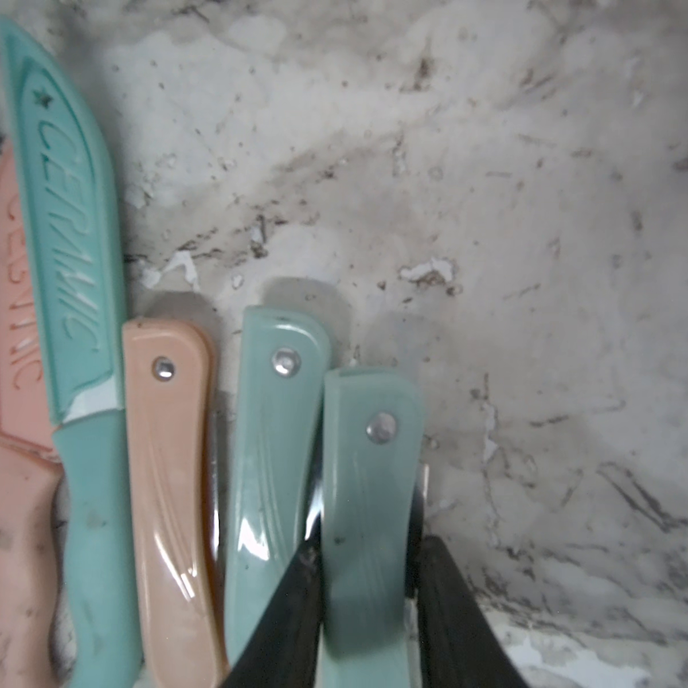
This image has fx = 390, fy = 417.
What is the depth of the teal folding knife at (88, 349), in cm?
9.4
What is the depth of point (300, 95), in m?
0.09
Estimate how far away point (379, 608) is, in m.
0.08
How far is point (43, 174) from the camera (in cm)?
8.9
